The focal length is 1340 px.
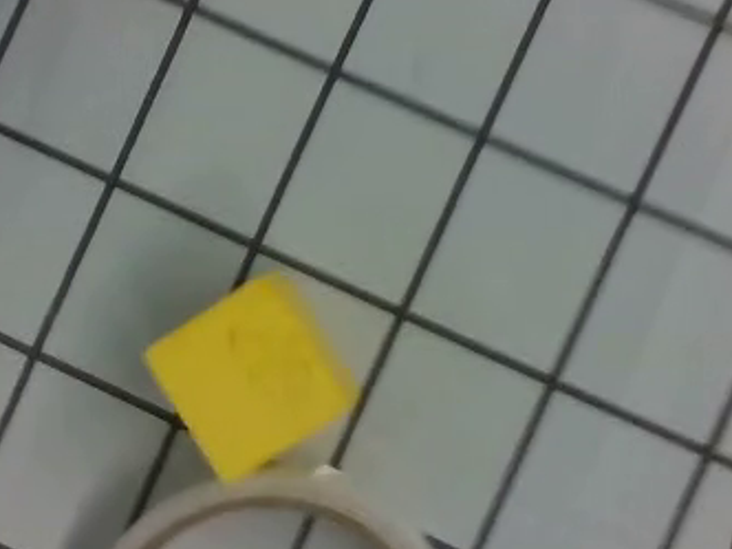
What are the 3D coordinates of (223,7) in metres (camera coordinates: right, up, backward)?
(-0.037, 0.069, -0.347)

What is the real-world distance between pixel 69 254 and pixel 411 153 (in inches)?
3.63

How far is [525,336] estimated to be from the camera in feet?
1.101

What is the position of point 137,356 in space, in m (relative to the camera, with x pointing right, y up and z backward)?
(-0.059, -0.021, -0.342)

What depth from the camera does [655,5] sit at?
0.339 meters

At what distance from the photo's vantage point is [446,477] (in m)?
0.334

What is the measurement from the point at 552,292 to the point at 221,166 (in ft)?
0.295

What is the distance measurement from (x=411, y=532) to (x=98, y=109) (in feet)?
0.443

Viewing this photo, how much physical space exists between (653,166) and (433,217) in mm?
56

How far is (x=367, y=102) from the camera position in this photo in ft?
1.122

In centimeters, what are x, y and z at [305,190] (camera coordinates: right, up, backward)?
(-1.5, 2.1, -34.2)

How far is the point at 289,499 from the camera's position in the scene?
0.319 meters

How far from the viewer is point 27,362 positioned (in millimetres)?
345

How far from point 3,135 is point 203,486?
108 mm

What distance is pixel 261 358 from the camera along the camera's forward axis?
12.20 inches

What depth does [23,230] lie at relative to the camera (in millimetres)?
347

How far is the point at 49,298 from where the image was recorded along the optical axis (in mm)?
345

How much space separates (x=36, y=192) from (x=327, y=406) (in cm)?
10.1
